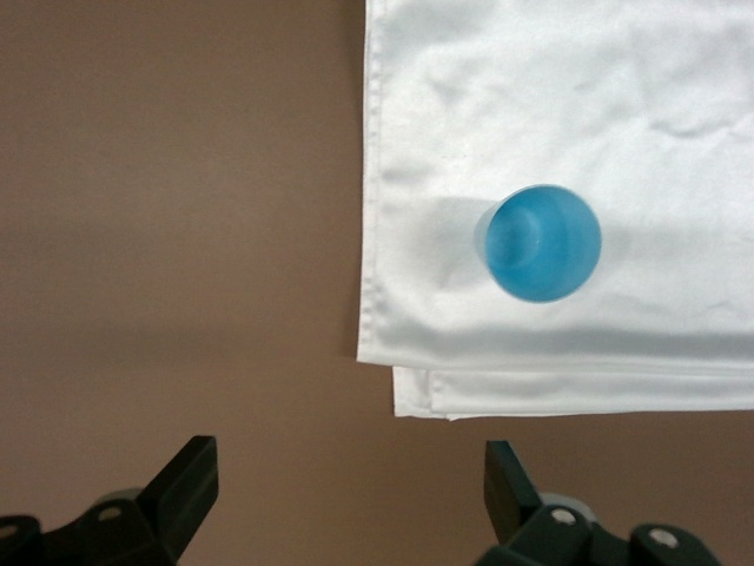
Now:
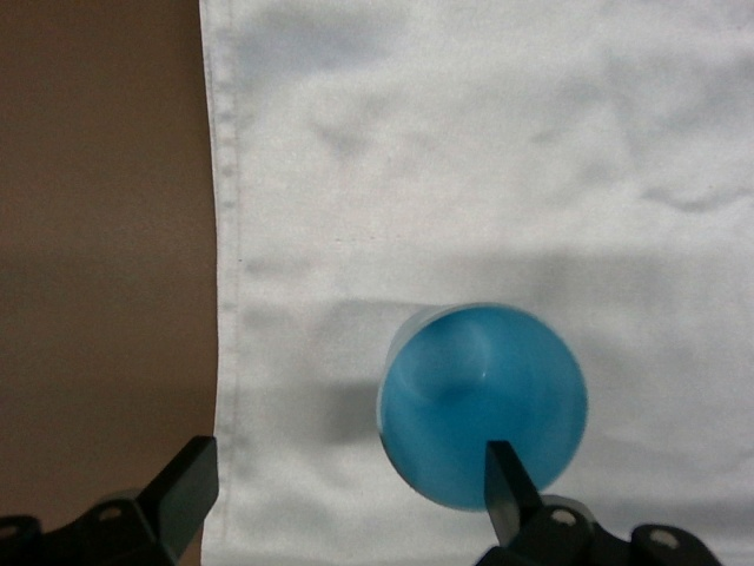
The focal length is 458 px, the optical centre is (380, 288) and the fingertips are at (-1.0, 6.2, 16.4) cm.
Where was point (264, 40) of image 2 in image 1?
[403, 24]
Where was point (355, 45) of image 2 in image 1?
[458, 25]
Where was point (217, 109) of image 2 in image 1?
[370, 70]
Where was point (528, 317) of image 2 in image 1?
[567, 194]
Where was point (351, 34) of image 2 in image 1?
[457, 18]
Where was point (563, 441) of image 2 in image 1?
[587, 266]
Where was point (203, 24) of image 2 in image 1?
[367, 15]
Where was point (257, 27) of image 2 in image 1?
[399, 16]
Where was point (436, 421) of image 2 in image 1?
[506, 273]
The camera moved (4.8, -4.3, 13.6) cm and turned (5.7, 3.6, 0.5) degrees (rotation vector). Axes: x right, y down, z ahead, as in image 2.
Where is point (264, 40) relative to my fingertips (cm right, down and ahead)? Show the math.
In image 1: (403, 24)
Lens distortion: small
Without the rotation = (403, 24) rotated by (-5.7, -3.6, -0.5) degrees = (372, 82)
Shift in x = 372 − 264 = 108 px
Pixels from centre = 372 − 380 = -8 px
Depth = (focal length × move right − pixels from centre × move ahead) ÷ shift = (458 × 4.8 − (-8) × 13.6) ÷ 108 = (2198.4 − (-108.8)) ÷ 108 = 2307.2 ÷ 108 = 21.4 cm
Right of the camera = (x − centre x) × depth ÷ focal length = (264 − 380) × 21.4 ÷ 458 = -5.4 cm
Down from the camera = (y − centre y) × depth ÷ focal length = (40 − 288) × 21.4 ÷ 458 = -11.6 cm
Offset = (right, down, depth) − fingertips = (-5.4, -11.6, 21.4) − (-1.0, 6.2, 16.4) = (-4.4, -17.8, 5.0) cm
Would the fingertips close on that exact spot? no
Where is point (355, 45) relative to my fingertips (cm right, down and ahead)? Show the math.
In image 1: (458, 25)
Lens distortion: small
Without the rotation = (458, 25) rotated by (-5.7, -3.6, -0.5) degrees = (424, 84)
Shift in x = 424 − 355 = 69 px
Pixels from centre = 424 − 380 = 44 px
Depth = (focal length × move right − pixels from centre × move ahead) ÷ shift = (458 × 4.8 − 44 × 13.6) ÷ 69 = (2198.4 − 598.4) ÷ 69 = 1600 ÷ 69 = 23.2 cm
Right of the camera = (x − centre x) × depth ÷ focal length = (355 − 380) × 23.2 ÷ 458 = -1.3 cm
Down from the camera = (y − centre y) × depth ÷ focal length = (45 − 288) × 23.2 ÷ 458 = -12.3 cm
Offset = (right, down, depth) − fingertips = (-1.3, -12.3, 23.2) − (-1.0, 6.2, 16.4) = (-0.3, -18.5, 6.8) cm
Would the fingertips close on that exact spot? no
